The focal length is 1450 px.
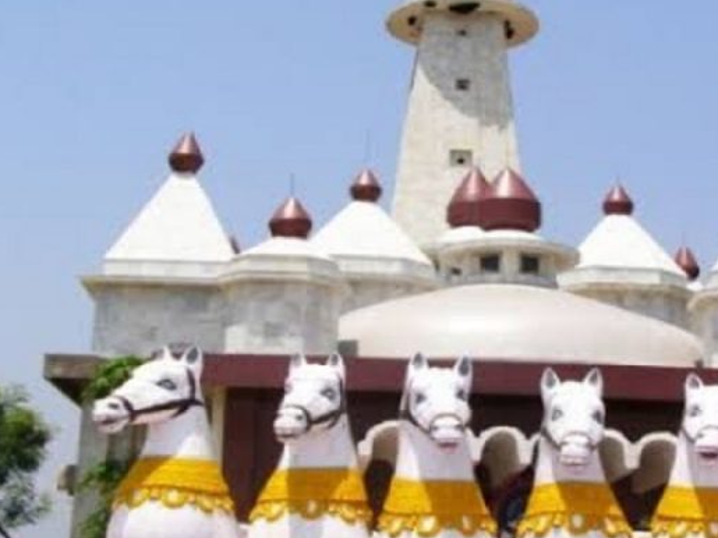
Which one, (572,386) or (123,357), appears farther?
(123,357)

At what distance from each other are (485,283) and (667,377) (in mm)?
5539

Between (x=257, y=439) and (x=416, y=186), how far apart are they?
17357 millimetres

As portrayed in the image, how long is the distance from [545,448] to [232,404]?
583 cm

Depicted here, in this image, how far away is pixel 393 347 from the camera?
808 inches

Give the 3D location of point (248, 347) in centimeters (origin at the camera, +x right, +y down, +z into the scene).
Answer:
(-183, 132, 2431)

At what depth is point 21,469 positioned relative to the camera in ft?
112

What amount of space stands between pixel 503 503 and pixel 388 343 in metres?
4.19

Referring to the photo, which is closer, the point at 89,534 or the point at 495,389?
the point at 495,389

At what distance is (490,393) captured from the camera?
60.3 feet

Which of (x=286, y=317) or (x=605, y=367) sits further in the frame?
(x=286, y=317)

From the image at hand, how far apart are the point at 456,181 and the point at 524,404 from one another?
16.9 metres

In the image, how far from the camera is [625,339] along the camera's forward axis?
2018 cm

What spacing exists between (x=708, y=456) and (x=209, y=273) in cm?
1672

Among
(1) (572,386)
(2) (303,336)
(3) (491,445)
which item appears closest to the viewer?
(1) (572,386)

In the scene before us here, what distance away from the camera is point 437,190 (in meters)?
35.2

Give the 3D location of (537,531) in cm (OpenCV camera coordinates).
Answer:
(170, 251, 1367)

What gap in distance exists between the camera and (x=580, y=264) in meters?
31.8

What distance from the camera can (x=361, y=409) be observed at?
60.9ft

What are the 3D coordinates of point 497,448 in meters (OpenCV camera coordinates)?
(1.60, 2.08, 16.71)

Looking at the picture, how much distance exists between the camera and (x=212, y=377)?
18091 mm

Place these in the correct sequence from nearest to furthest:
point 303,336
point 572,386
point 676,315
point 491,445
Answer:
point 572,386
point 491,445
point 303,336
point 676,315

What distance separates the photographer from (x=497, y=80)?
36.2 metres
